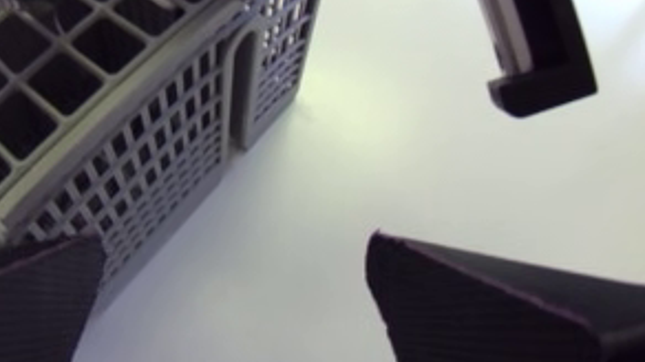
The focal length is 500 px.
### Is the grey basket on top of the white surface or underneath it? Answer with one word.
On

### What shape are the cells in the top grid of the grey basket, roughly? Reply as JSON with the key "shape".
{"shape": "square"}

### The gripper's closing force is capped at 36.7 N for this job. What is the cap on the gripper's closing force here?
The closing force is capped at 36.7 N.

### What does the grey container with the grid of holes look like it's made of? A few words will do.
Grey plastic, it seems

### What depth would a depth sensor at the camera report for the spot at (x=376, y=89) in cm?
26.5 centimeters

